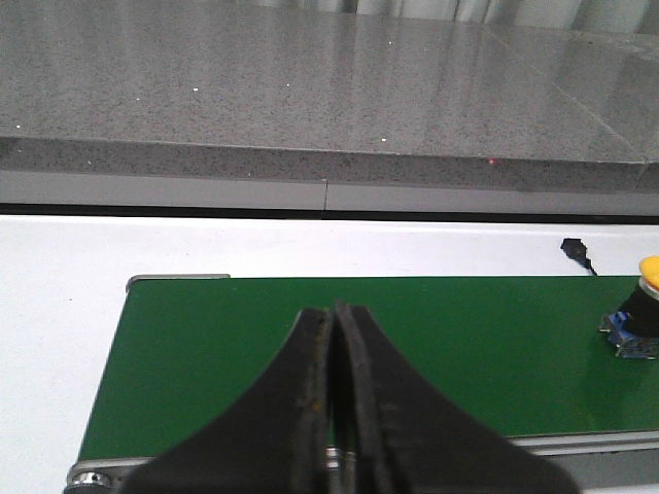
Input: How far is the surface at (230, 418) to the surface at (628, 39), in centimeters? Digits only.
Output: 131.7
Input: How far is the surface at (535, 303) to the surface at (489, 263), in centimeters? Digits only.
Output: 15.0
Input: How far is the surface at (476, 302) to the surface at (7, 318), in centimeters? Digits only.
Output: 40.4
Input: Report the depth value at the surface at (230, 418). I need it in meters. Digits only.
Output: 0.068
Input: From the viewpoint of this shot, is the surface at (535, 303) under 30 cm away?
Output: No.
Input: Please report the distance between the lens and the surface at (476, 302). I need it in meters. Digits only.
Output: 0.418
